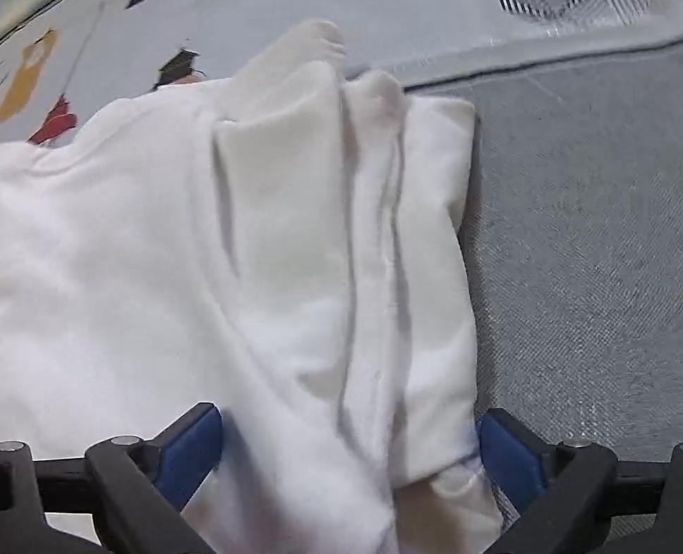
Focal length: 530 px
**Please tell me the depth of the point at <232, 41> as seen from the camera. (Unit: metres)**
~0.31m

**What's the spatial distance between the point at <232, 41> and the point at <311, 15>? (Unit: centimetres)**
~6cm

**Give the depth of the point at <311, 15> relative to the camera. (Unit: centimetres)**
~29cm

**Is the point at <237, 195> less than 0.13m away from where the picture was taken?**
No

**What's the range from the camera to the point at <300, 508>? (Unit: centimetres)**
~13cm

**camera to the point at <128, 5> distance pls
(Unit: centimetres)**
~41cm

